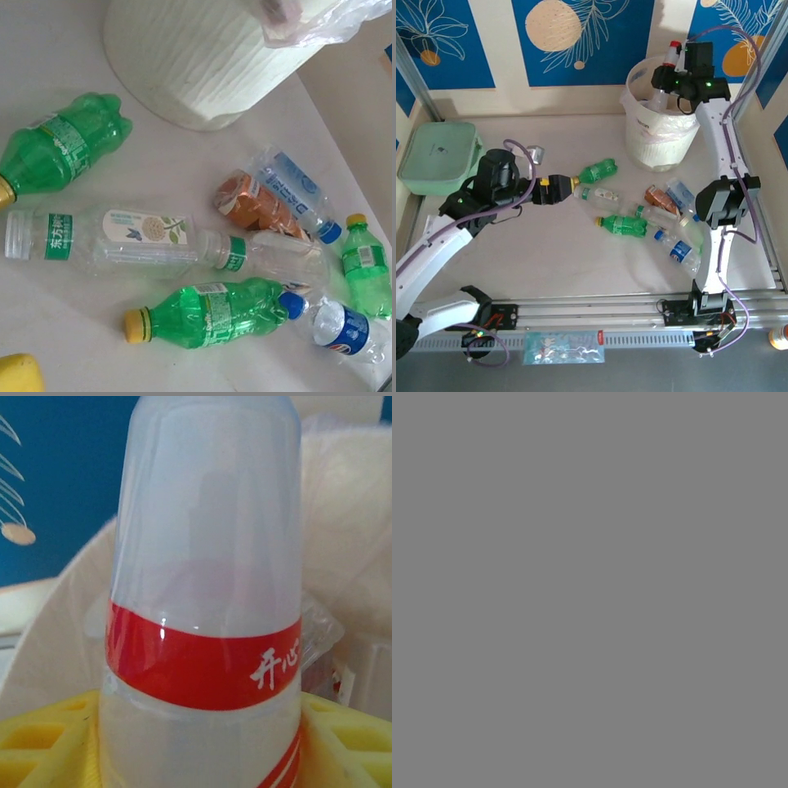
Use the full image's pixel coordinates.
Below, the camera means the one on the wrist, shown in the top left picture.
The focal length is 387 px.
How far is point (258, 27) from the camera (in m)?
0.355
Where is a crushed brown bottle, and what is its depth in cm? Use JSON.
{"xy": [251, 201], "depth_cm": 44.1}
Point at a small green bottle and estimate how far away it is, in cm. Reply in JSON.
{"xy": [366, 269], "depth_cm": 54.1}
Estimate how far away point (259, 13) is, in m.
0.337
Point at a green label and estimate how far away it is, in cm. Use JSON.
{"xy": [59, 237], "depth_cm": 31.5}
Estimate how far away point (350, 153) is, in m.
0.786
